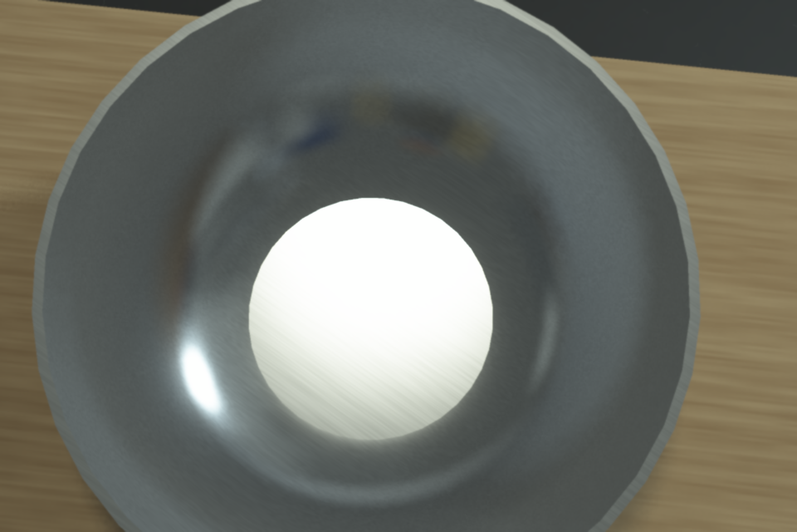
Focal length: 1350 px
- farther of the bowl at x=366, y=278 and the point at x=198, y=2: the point at x=198, y=2
- estimated depth of the point at x=234, y=46: 0.414 meters
- measured distance the point at x=198, y=2 to the bowl at x=366, y=278: 0.999 meters
- the point at x=173, y=338 depth (from camera): 0.429 meters
- depth at the point at x=499, y=337: 0.438 meters
- camera-to-point at x=365, y=145 distance: 0.446 meters
